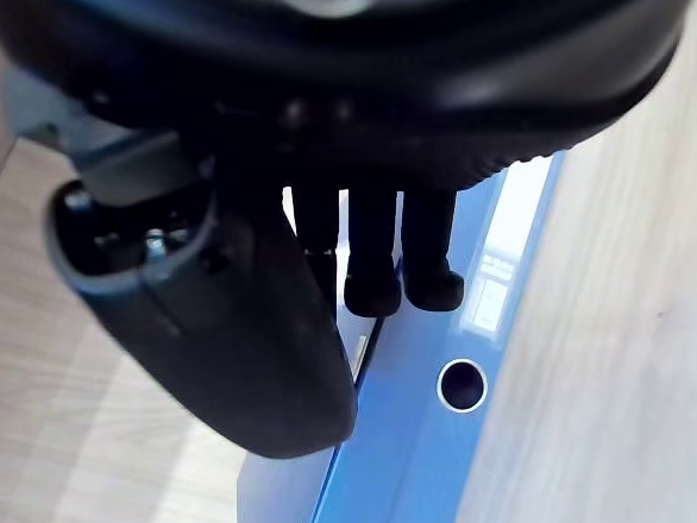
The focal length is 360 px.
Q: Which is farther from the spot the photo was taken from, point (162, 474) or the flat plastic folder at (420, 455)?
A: point (162, 474)
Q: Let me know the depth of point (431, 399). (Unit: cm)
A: 16
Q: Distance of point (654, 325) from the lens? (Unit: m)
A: 0.11
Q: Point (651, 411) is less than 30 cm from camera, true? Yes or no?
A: yes
